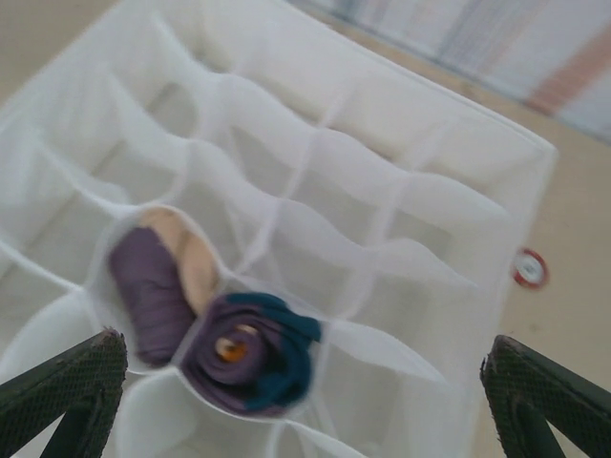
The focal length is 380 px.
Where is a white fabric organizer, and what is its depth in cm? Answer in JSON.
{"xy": [449, 124], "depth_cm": 29.5}
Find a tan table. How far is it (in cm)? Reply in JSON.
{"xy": [573, 248], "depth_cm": 38.4}
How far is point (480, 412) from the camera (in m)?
0.311
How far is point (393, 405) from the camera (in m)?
0.302
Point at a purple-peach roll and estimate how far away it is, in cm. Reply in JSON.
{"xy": [153, 291], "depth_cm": 23.7}
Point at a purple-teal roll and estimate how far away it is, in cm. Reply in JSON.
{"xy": [253, 358], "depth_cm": 21.4}
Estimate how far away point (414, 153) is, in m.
0.304
